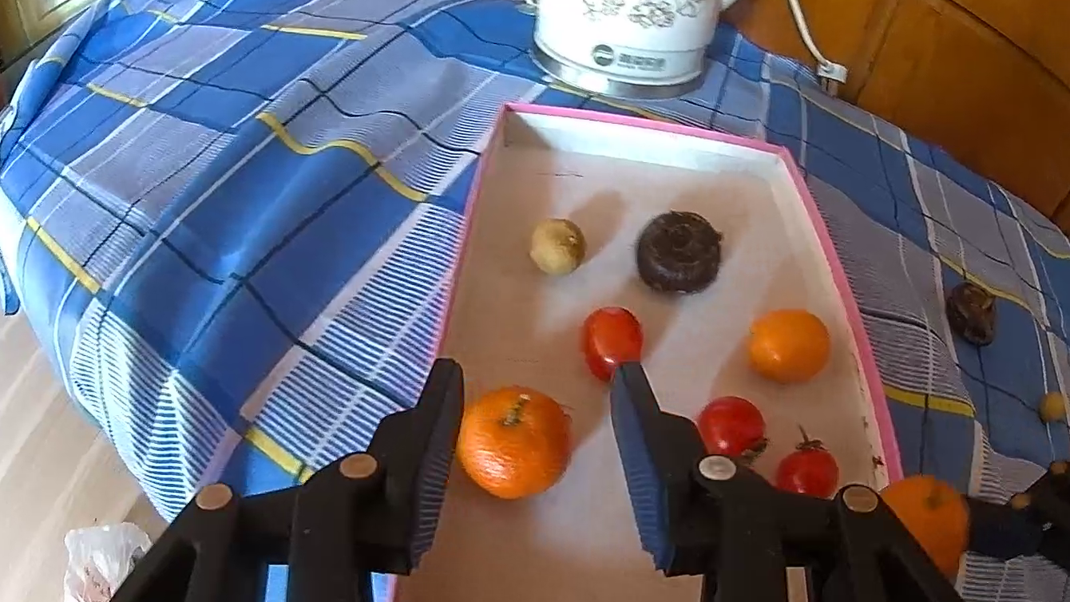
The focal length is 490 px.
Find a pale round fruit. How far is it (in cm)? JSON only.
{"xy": [558, 247], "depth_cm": 22.2}
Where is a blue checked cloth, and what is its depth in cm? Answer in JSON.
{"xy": [225, 183], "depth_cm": 25.0}
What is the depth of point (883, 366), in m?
0.216
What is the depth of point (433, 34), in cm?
39.4
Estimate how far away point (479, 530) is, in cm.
15.3
